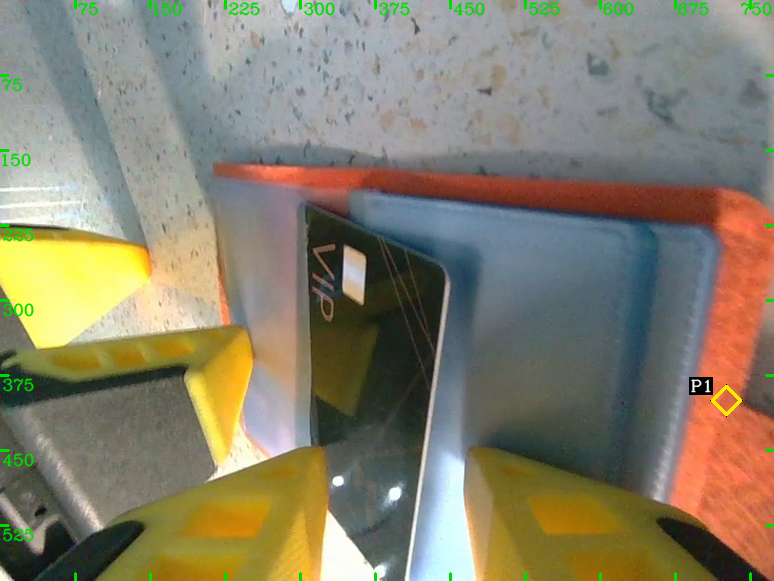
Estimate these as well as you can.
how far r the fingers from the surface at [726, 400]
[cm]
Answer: About 5.7 centimetres.
